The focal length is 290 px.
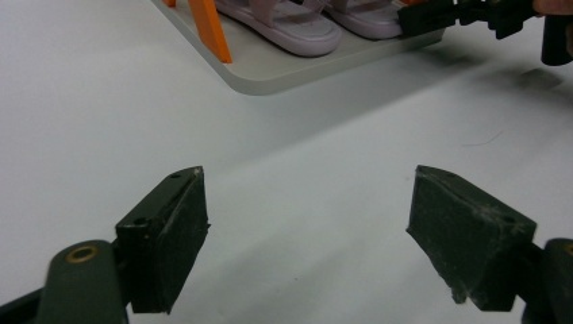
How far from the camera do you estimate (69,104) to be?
0.592 ft

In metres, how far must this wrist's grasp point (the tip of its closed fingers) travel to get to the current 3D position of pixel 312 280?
0.043

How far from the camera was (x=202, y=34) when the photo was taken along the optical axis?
0.218 meters

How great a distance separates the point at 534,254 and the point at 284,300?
0.273 feet

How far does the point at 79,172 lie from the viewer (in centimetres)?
14.7

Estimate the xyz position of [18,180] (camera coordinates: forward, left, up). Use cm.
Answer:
(14.1, 13.0, -0.9)

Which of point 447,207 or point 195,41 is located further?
point 195,41

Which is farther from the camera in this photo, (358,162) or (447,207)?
(358,162)

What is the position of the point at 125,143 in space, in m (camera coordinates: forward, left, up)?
(0.164, 0.091, 0.010)

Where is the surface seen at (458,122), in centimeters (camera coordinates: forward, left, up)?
(20.8, -12.3, 2.9)

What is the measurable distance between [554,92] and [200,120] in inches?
11.60

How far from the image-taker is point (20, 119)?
0.168 meters

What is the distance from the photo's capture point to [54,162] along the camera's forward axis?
150mm

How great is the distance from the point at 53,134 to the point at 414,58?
27.9 cm

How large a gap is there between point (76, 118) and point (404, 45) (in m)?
0.265

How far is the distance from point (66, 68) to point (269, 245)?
0.195 metres

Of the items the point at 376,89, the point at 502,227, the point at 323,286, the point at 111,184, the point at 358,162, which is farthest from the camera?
the point at 376,89

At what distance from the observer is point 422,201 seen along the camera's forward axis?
0.292 feet

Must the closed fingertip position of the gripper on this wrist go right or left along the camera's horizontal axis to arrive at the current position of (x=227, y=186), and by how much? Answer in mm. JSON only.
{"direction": "left", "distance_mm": 40}

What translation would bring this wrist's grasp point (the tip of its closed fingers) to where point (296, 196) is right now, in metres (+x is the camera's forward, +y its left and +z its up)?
(0.037, 0.004, -0.010)

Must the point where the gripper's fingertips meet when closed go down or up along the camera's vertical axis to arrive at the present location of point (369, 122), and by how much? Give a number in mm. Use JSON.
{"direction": "up", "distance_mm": 34}

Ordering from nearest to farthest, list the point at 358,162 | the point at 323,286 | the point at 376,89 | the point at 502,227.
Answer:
the point at 502,227 < the point at 323,286 < the point at 358,162 < the point at 376,89

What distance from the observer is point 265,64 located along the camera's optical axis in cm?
21.6

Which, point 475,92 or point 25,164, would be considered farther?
point 475,92

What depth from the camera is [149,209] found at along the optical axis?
67mm

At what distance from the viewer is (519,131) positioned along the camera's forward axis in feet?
0.682

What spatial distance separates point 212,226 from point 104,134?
90mm
